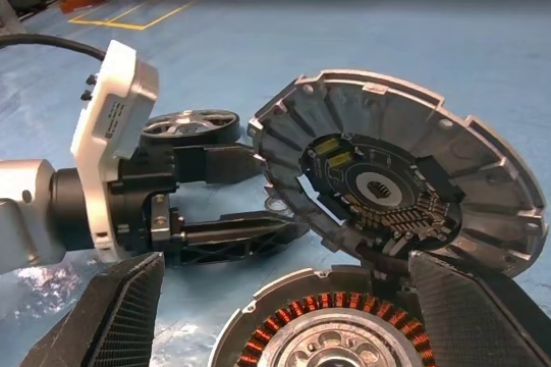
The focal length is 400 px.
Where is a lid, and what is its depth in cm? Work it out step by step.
Pixel: (391, 175)
Opposite edges: (250, 120), (545, 233)
Size in the image = sqrt((545 - 250)^2 + (233 - 120)^2) = 316 px
Physical size: about 8.8 cm
Distance from the camera = focal length * physical size / size in the image = 400 * 8.8 / 316 = 11.1 cm
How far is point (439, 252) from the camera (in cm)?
13.3
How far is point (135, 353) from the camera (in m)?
0.081
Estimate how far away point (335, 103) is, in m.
0.107
